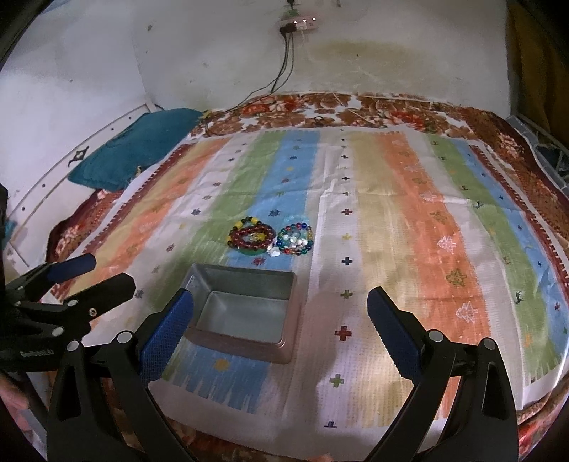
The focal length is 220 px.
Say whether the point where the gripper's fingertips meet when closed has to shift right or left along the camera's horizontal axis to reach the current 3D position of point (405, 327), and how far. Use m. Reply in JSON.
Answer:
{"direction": "right", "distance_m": 0.049}

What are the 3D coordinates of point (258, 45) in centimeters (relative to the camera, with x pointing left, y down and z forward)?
(11.8, -87.5, 74.1)

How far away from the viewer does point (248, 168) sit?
1.887 ft

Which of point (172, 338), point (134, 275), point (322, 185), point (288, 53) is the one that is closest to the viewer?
point (172, 338)

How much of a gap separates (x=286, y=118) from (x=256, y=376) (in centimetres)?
89.5

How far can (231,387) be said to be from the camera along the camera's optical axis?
202 mm

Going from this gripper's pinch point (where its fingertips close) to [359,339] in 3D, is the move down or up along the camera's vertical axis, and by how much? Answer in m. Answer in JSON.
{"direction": "down", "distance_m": 0.090}

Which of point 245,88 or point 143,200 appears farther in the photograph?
point 245,88

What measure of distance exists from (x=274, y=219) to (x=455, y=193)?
42.9cm

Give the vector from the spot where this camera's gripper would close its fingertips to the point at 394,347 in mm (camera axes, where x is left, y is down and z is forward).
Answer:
(-47, 13, -53)

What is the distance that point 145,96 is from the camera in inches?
37.57

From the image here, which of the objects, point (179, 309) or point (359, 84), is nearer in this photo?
point (179, 309)

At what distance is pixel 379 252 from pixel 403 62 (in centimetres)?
94.5

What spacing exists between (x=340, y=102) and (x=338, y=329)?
35.94 inches

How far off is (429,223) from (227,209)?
41.3 centimetres

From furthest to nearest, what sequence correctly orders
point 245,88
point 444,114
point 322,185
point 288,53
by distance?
point 245,88 > point 288,53 > point 444,114 > point 322,185

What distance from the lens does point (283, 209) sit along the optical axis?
1.422ft

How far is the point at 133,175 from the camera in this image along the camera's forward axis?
66.3cm

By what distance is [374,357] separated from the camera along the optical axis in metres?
0.206

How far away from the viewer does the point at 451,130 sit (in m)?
0.611

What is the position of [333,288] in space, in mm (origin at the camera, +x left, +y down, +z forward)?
(-69, 77, 290)

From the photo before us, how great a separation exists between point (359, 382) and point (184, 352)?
222 millimetres

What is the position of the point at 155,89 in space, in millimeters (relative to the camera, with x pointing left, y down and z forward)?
(784, -873, 953)

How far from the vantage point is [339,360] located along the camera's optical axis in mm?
209

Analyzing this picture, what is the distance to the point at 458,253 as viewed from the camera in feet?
0.947

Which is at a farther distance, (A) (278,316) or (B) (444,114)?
(B) (444,114)

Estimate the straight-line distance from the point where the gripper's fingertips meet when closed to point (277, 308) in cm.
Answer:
16.4
